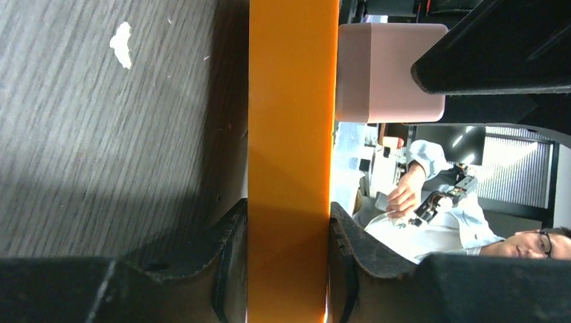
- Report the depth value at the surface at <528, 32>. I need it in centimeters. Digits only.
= 10.6
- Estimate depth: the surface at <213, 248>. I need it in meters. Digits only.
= 0.085
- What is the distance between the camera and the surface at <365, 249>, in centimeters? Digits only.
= 8.3
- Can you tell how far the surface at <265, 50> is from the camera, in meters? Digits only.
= 0.110
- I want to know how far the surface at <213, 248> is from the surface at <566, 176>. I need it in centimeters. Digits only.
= 382.2
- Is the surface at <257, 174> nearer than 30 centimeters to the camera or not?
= yes
